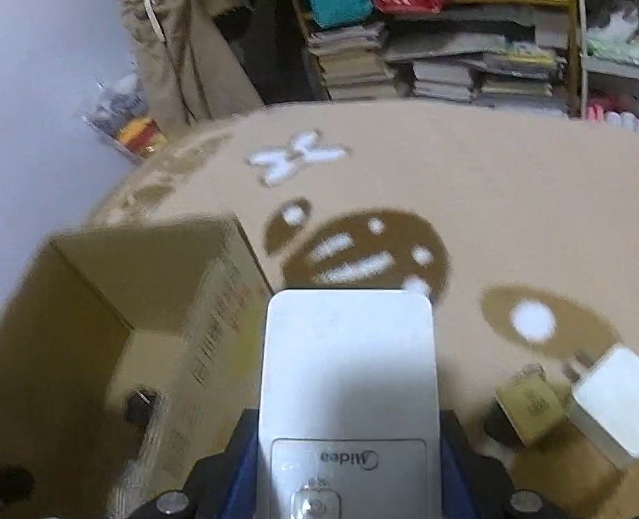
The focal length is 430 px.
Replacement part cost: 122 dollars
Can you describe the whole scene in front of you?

I see a surface covered in tan fabric with brown and white patterns, with an open cardboard box on the left and a padlock beside a white plug adapter on the right. A white Midea device is in the foreground between my gripper's fingers. Behind the surface there are beige pants and shelves stacked with papers and other items.

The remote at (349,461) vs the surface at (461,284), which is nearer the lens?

the remote at (349,461)

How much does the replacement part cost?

The replacement part costs 122 dollars.

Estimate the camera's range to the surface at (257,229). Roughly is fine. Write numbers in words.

fourteen inches

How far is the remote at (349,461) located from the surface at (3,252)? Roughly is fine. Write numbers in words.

fifty-one inches

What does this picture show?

It shows a white Midea device held over a tan patterned cover, with an open cardboard box, a padlock and a white plug adapter nearby and cluttered shelves behind.

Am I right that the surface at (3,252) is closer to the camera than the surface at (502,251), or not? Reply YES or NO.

NO

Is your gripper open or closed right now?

My gripper is closed around a white Midea device.

